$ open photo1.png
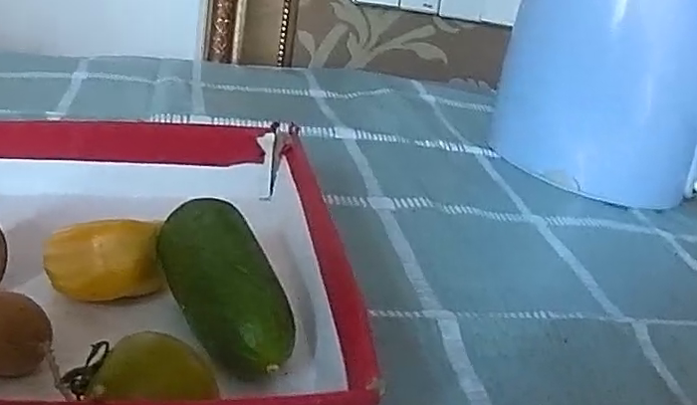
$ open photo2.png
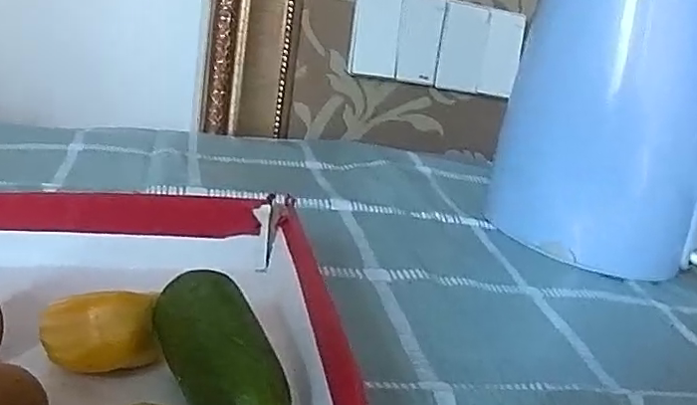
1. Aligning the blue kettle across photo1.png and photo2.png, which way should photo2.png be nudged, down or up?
up
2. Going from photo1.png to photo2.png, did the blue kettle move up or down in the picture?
down
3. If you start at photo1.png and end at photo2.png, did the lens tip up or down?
up
